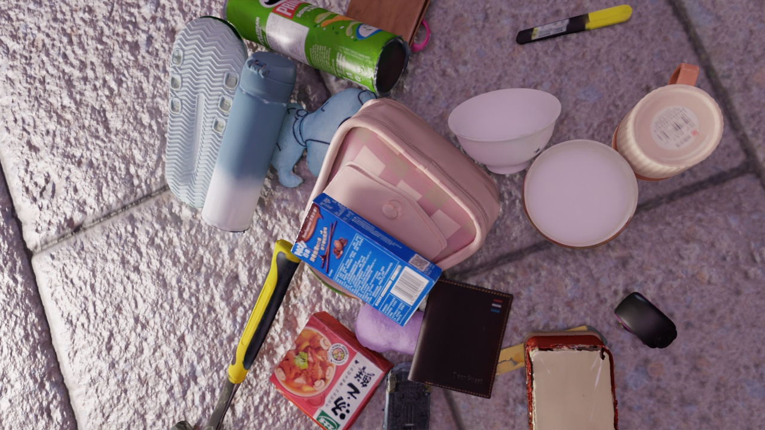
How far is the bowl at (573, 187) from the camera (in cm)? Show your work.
Edges: (522, 193), (638, 193)
Actual span parallel to the image plane ~ 12.4 cm
Apparent span = 638 - 522 = 116 px
Focal length ~ 550 px
Distance from the camera = focal length * actual span / apparent span = 550 * 12.4 / 116 = 58.8 cm
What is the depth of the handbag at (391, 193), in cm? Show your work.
Edges: (327, 149), (497, 218)
Actual span parallel to the image plane ~ 21.0 cm
Apparent span = sqrt((497 - 327)**2 + (218 - 149)**2) = 183 px
Distance from the camera = focal length * actual span / apparent span = 550 * 21.0 / 183 = 63.1 cm
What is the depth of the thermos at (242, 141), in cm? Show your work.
Edges: (275, 53), (223, 230)
Actual span parallel to the image plane ~ 22.4 cm
Apparent span = sqrt((275 - 223)**2 + (230 - 53)**2) = 184 px
Distance from the camera = focal length * actual span / apparent span = 550 * 22.4 / 184 = 67.0 cm
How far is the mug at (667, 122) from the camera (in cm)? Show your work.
Edges: (612, 146), (698, 68)
Actual span parallel to the image plane ~ 11.6 cm
Apparent span = sqrt((698 - 612)**2 + (146 - 68)**2) = 116 px
Distance from the camera = focal length * actual span / apparent span = 550 * 11.6 / 116 = 55.0 cm
